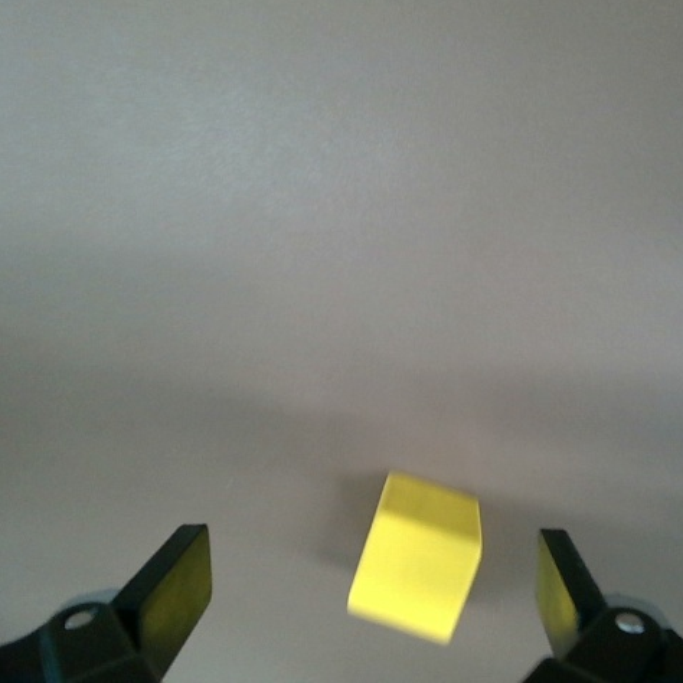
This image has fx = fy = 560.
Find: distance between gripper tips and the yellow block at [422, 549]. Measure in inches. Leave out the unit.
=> 3.4
